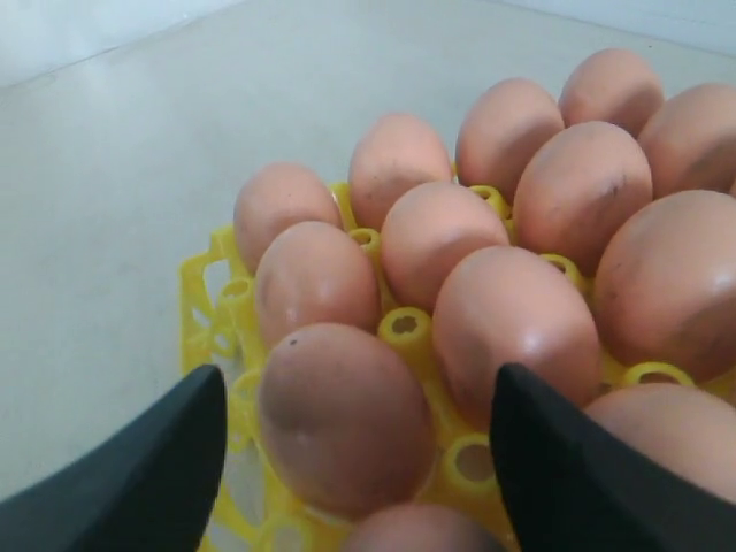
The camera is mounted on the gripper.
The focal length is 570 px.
State the lateral offset of the egg @ (345, 419) with respect to the gripper tips. In millimetres, please. Leave out the unit. Use signs: + is right. It may not be in the frame, in which case answer "None".
=> -4
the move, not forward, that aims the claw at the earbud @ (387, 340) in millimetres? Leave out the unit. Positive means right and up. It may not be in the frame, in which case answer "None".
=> None
